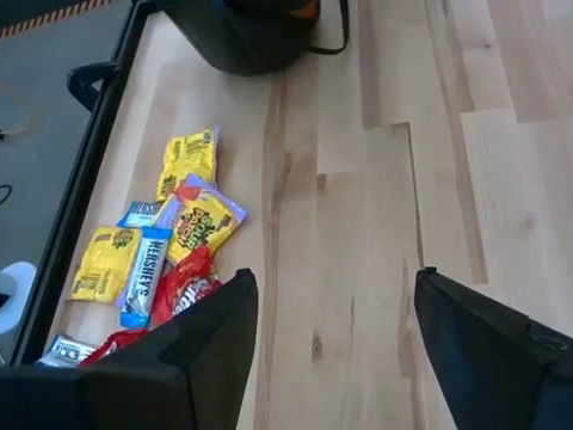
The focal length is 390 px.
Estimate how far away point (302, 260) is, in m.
0.329
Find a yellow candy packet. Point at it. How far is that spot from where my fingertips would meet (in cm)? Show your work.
Where the fingertips would meet: pixel (338, 286), depth ≈ 11.0 cm
Yellow candy packet: pixel (106, 262), depth ≈ 38.2 cm
Forward = object depth - fingertip depth = 38.2 - 11.0 = 27.2 cm
Right of the fingertips ≈ -20.5 cm
Down from the fingertips ≈ 2.4 cm
Distance = √(forward² + right² + down²) = √(27.2² + (-20.5)² + 2.4²) = 34.1 cm
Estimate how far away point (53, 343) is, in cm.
36.6
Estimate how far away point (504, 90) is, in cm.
33.8
